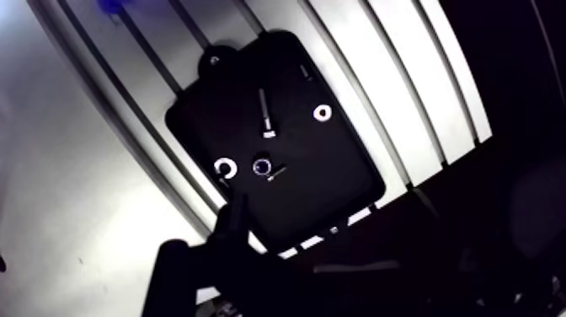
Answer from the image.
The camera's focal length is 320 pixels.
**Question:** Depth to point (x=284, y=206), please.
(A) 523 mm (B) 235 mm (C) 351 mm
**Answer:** C

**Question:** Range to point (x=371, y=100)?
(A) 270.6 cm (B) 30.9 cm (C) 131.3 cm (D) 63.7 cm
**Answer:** B

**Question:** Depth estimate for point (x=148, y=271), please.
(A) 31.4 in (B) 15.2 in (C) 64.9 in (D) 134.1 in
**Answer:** B

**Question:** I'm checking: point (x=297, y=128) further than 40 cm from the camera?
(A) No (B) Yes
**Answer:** A

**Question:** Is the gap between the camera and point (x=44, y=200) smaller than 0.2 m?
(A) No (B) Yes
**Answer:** A

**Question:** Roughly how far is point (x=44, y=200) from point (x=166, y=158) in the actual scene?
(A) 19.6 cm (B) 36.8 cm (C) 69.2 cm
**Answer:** A

